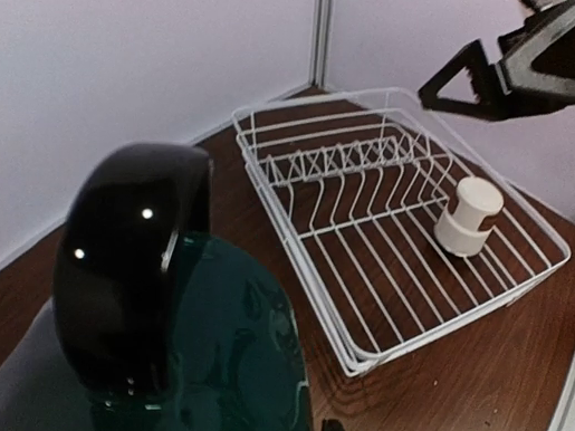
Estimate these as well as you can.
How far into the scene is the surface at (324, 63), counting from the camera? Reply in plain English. The camera sees the surface at (324, 63) at a depth of 0.869 m.
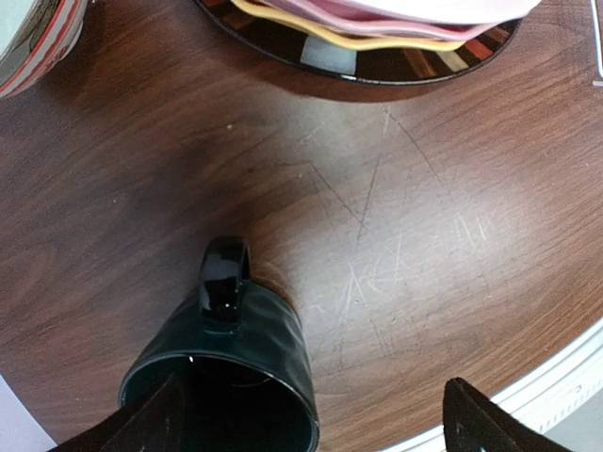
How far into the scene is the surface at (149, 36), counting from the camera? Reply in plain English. The camera sees the surface at (149, 36) at a depth of 0.148 m.
